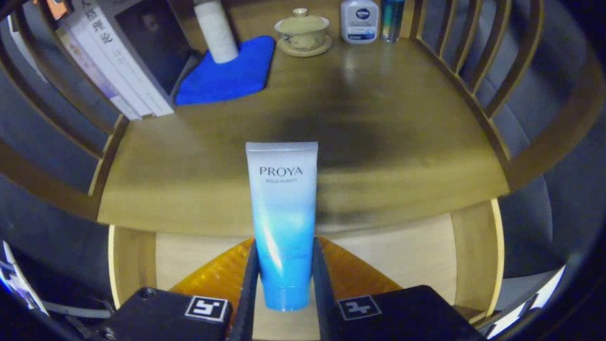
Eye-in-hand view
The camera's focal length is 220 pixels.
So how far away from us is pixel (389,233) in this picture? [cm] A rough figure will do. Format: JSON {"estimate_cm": 29}
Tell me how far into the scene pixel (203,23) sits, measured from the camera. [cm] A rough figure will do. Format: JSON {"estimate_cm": 23}
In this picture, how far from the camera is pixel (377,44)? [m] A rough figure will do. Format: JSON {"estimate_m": 0.32}
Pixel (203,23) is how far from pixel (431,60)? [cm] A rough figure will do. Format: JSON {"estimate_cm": 37}
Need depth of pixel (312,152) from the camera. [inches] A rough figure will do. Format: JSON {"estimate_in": 4}
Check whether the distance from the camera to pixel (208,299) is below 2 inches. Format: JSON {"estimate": false}
